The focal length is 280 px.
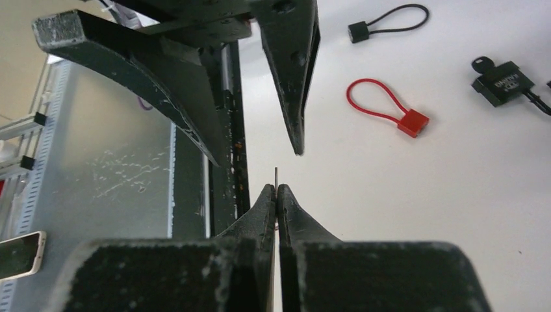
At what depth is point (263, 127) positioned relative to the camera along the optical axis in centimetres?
50.5

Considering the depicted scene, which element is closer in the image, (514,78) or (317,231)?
(317,231)

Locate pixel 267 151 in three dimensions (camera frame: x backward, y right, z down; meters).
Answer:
(-0.483, -0.018, -0.009)

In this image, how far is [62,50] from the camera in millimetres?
102

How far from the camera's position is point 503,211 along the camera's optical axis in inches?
13.71

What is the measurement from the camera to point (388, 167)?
0.411 meters

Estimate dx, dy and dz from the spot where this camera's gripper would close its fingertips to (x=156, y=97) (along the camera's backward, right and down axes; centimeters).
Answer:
(0.6, -6.2, -4.8)

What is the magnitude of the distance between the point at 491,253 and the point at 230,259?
41.3 cm

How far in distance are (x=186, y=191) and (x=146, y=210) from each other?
0.085 meters

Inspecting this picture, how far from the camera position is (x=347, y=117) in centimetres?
46.2

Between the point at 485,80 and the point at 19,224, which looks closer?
the point at 485,80

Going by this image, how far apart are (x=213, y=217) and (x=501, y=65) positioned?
19.22 inches

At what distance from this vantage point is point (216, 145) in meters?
0.187

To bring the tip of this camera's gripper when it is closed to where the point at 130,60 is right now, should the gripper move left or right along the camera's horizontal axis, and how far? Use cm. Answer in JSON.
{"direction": "left", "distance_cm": 6.2}

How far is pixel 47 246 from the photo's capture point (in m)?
0.542

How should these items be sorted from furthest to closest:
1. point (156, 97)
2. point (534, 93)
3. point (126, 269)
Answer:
point (534, 93) → point (156, 97) → point (126, 269)

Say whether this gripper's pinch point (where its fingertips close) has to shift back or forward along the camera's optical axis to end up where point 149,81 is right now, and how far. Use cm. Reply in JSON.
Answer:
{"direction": "back", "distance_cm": 1.8}

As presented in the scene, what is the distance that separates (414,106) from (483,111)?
92 millimetres

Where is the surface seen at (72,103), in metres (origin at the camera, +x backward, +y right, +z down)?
(-0.700, -0.520, -0.135)

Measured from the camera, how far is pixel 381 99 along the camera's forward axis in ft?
1.499

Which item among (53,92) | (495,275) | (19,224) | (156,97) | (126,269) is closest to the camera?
(126,269)

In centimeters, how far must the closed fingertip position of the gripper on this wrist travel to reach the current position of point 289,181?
30.2

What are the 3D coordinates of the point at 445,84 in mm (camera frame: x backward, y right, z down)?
(-433, 262, -112)

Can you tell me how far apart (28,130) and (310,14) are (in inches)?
34.56

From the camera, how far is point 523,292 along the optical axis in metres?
0.314

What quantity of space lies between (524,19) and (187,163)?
60.6 centimetres

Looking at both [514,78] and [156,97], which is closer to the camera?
[156,97]
